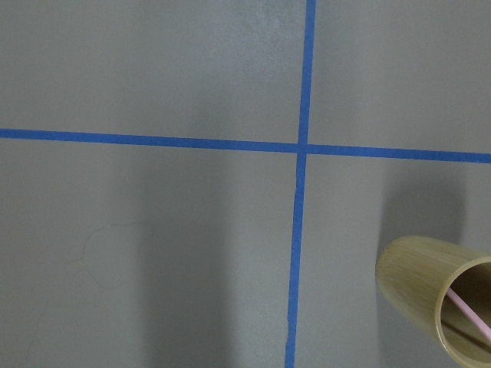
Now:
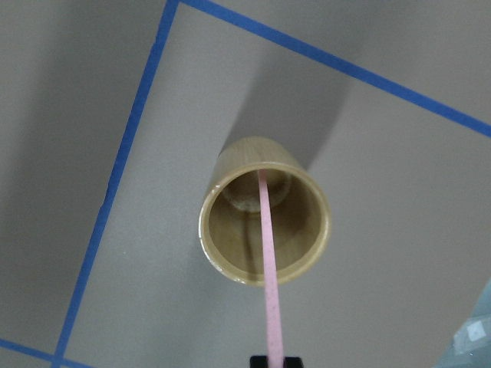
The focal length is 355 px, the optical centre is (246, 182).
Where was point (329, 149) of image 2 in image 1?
[470, 227]
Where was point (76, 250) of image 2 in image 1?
out of view
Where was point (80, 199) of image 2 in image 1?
[266, 343]
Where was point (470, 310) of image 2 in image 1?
out of view
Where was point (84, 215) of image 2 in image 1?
[273, 358]
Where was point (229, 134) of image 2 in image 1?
[378, 243]
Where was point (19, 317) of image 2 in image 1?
out of view
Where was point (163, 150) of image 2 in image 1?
[327, 275]
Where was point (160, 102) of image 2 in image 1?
[313, 235]
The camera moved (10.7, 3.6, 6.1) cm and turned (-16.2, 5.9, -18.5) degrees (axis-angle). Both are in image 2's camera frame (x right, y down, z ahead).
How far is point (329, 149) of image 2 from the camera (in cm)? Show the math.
Same point in image 1: (470, 227)
Lens distortion: small
Without the rotation = (470, 227) rotated by (16.2, -5.9, 18.5) degrees = (410, 186)
Parallax in x = 410 - 329 = 81 px
Pixels from centre = 410 - 246 = 164 px
Depth = (focal length · move right - pixels from centre · move ahead) / parallax = (355 · 10.7 - 164 · 6.1) / 81 = (3798.5 - 1000.4) / 81 = 2798.1 / 81 = 34.5 cm
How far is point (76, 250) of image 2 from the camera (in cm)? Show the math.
Same point in image 1: out of view, so can't triangulate
Depth ≈ 36.1 cm
